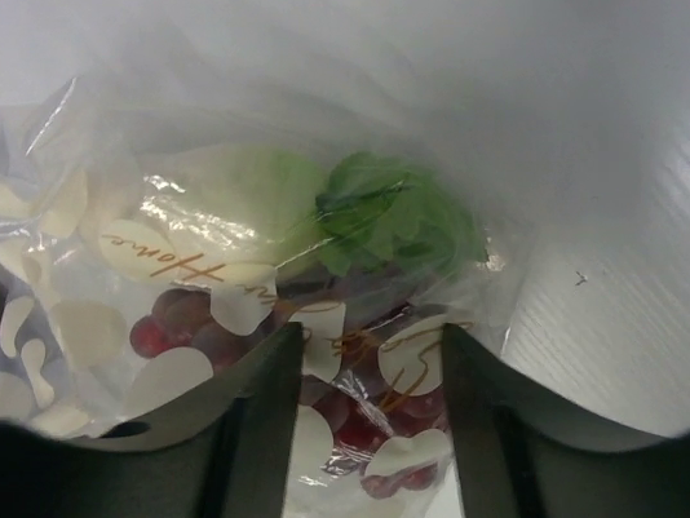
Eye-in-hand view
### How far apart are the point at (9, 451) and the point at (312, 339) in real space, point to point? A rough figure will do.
11 cm

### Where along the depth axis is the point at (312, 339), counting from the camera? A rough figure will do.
15 cm

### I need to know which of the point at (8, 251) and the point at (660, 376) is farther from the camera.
The point at (8, 251)

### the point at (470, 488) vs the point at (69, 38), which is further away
The point at (69, 38)

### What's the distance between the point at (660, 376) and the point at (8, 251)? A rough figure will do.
24 cm

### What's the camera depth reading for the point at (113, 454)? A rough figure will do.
4 cm

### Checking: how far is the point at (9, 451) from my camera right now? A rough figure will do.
4 cm

